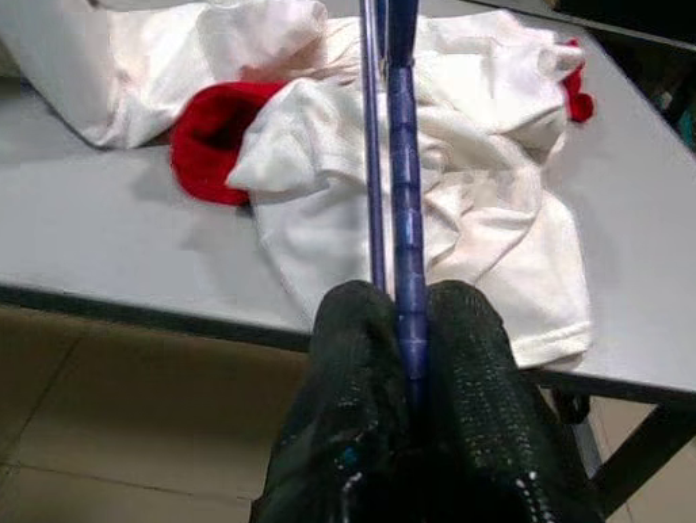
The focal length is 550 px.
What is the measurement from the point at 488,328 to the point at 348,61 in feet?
1.11

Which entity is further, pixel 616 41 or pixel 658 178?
pixel 616 41

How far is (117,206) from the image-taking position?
321 millimetres

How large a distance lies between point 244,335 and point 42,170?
0.546 feet

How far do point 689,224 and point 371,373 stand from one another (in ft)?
1.49

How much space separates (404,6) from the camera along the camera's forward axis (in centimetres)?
10.4

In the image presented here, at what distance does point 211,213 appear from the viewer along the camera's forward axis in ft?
1.09

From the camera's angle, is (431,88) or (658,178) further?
(658,178)

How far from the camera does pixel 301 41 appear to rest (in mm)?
341

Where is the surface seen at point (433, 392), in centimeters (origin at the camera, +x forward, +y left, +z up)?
(6.9, -1.1, -1.6)

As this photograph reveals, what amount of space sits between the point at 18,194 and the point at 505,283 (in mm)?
272

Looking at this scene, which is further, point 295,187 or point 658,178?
point 658,178

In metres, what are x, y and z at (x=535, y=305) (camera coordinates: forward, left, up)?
(0.280, -0.097, -0.023)

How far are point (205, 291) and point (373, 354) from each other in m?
0.23

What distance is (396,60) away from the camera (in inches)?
4.26

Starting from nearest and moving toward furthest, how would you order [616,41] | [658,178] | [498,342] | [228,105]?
1. [498,342]
2. [228,105]
3. [658,178]
4. [616,41]

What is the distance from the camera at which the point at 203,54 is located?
355mm

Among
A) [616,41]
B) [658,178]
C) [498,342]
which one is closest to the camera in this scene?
[498,342]

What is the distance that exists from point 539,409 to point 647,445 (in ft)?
1.50

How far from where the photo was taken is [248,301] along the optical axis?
11.24 inches

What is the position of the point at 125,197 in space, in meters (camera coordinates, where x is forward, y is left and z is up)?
(0.328, 0.131, 0.038)

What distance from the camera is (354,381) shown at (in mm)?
66

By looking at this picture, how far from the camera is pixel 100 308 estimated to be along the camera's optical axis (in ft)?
0.89
